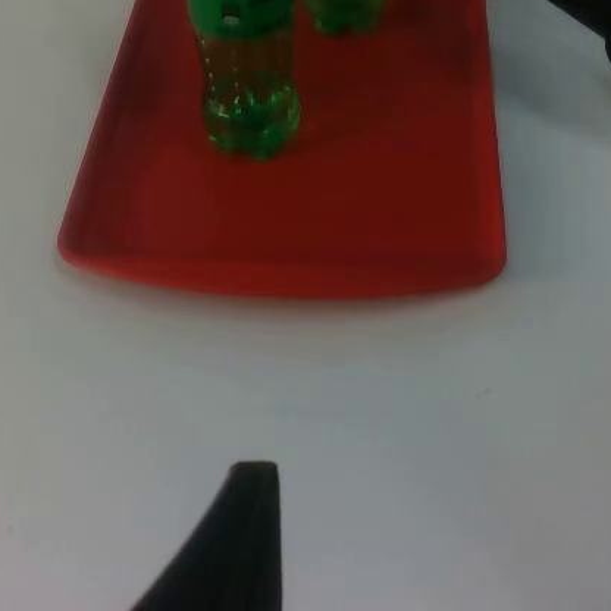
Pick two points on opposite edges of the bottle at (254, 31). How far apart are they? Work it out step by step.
Real size ≈ 5.3 cm
Endpoints: (195, 33), (290, 30)
Size in pixels = √((290 - 195)² + (33 - 30)²) = 95 px
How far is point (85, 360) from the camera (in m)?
0.477
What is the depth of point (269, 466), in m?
0.420
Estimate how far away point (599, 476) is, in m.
0.431
